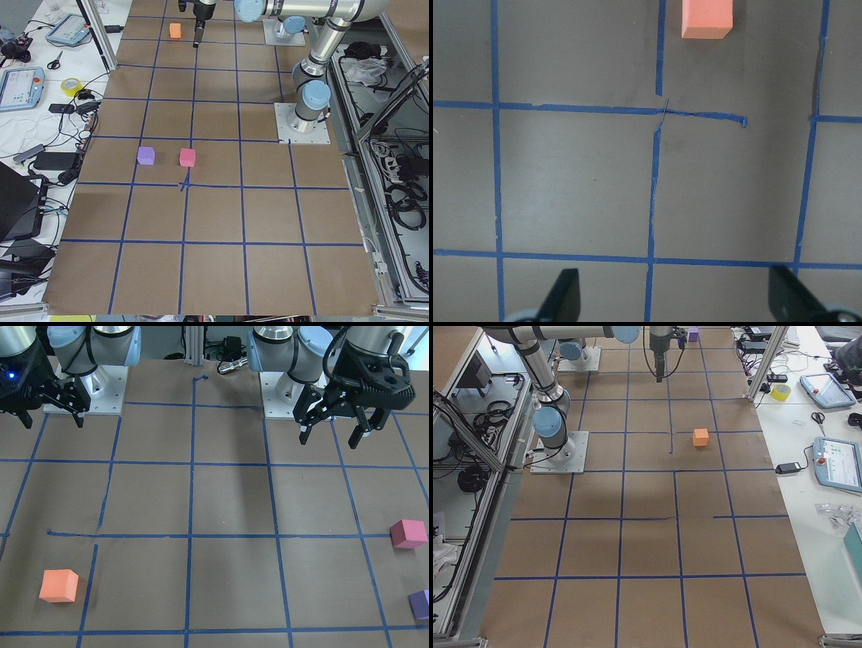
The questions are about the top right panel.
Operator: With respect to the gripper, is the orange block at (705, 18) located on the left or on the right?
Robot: right
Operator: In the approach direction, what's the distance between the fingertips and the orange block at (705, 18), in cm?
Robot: about 25.8 centimeters
